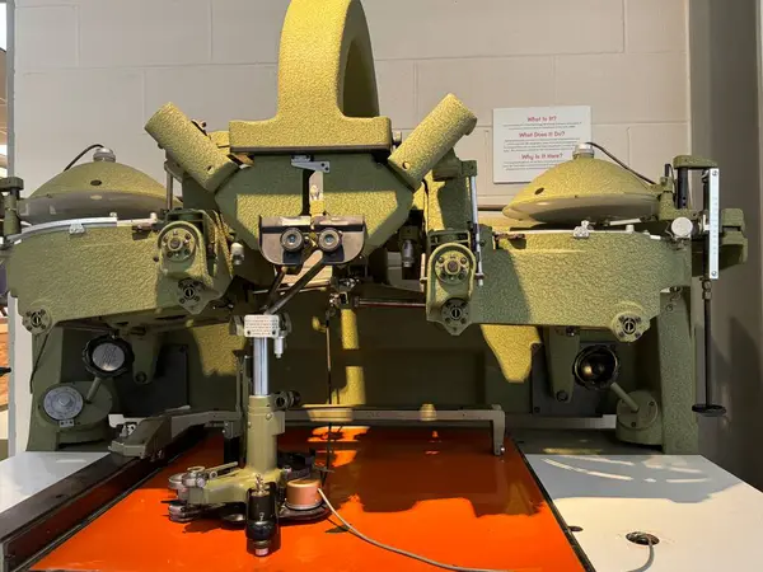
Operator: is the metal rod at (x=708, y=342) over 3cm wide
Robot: No
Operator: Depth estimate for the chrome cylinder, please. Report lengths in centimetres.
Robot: 171cm
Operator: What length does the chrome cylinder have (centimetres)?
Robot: 10cm
